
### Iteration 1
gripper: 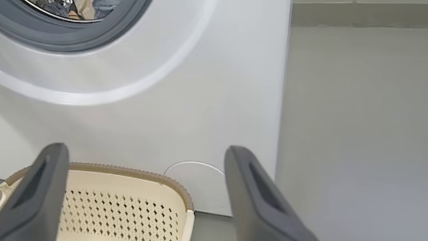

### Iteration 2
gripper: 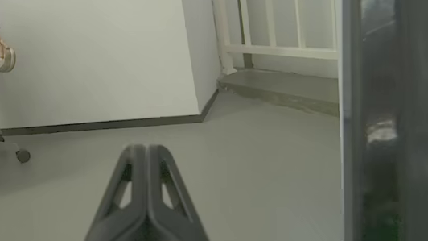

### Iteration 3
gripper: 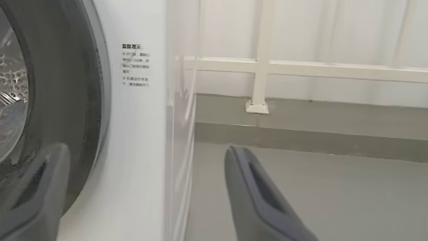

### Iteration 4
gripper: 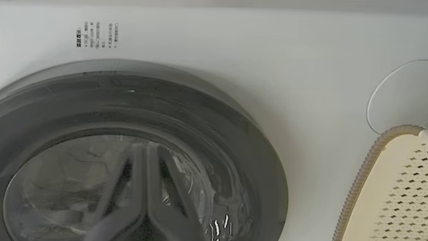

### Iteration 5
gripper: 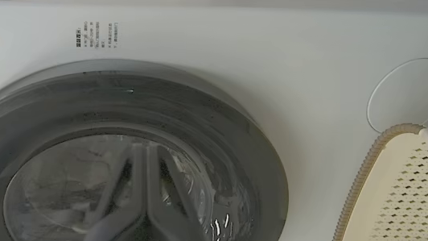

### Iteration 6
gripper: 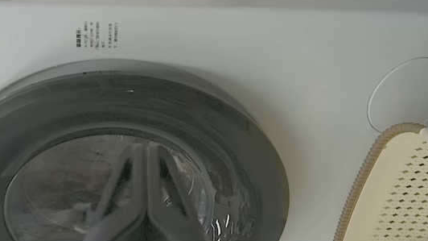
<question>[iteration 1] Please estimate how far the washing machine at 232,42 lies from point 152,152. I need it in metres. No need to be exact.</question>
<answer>0.22</answer>
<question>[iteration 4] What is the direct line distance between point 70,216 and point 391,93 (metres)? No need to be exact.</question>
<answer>0.47</answer>
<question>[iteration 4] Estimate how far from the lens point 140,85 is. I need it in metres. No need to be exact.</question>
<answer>0.42</answer>
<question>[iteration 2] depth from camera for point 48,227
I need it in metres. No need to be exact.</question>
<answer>1.15</answer>
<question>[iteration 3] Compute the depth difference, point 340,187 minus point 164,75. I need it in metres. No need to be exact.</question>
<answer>0.74</answer>
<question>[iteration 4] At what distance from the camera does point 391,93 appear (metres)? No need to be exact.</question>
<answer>0.55</answer>
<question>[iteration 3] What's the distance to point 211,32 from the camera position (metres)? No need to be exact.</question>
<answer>1.44</answer>
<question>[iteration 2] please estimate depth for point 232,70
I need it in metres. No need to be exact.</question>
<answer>2.42</answer>
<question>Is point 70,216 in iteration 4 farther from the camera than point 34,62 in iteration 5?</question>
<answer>Yes</answer>
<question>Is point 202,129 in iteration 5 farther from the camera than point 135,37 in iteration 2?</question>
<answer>No</answer>
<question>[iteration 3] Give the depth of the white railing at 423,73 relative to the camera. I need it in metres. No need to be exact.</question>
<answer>1.39</answer>
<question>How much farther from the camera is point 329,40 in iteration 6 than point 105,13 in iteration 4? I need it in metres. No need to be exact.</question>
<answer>0.08</answer>
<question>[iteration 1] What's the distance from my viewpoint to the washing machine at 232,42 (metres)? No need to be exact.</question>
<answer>0.47</answer>
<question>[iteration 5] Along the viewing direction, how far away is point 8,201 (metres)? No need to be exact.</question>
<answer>0.49</answer>
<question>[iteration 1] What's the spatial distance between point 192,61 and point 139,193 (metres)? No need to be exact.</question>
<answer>0.21</answer>
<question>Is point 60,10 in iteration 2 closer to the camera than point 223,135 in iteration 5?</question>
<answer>No</answer>
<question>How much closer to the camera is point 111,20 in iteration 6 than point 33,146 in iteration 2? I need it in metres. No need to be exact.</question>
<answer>1.46</answer>
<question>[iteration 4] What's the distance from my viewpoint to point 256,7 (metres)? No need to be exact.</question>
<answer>0.46</answer>
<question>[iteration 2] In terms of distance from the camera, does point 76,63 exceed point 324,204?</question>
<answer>Yes</answer>
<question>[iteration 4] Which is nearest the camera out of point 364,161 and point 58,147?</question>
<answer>point 58,147</answer>
